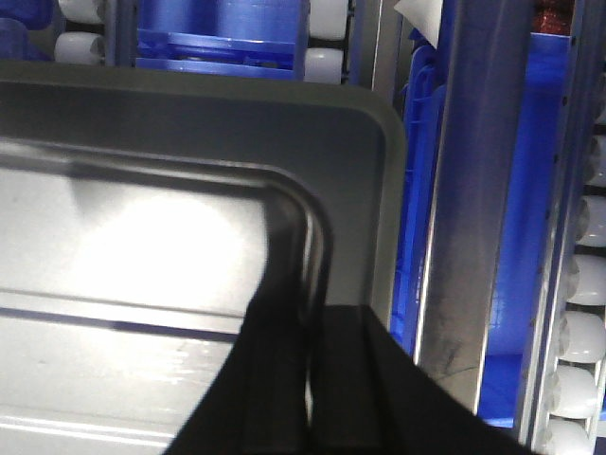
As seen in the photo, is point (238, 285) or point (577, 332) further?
point (577, 332)

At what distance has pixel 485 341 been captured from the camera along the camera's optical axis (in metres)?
0.240

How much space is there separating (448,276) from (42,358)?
177 mm

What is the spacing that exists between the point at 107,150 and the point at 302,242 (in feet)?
0.207

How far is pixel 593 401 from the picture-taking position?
10.79 inches

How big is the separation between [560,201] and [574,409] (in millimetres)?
121

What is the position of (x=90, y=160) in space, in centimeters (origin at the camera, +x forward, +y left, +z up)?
(13.9, 6.2, 1.5)

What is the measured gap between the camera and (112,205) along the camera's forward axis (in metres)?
0.141

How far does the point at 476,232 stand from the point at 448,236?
0.046 feet

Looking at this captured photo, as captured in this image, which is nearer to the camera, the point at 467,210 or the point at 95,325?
the point at 95,325

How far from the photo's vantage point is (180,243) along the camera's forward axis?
0.464ft

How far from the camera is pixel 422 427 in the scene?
6.5 cm

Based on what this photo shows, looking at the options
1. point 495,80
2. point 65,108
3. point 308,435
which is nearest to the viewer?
point 308,435

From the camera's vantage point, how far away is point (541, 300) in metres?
0.276

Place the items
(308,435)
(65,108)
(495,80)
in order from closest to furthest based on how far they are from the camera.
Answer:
1. (308,435)
2. (65,108)
3. (495,80)

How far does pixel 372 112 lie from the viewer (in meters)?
0.137

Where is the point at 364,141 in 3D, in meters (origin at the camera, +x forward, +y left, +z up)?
(0.137, -0.018, 0.021)

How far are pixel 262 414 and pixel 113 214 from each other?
91 millimetres

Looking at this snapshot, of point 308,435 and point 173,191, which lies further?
point 173,191

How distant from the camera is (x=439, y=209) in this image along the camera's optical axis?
23.4 cm

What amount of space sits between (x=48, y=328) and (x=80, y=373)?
0.058 feet

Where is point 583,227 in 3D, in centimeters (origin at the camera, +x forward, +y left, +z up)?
(27.3, -16.2, -0.9)

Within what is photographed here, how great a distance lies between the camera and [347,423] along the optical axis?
2.89 inches
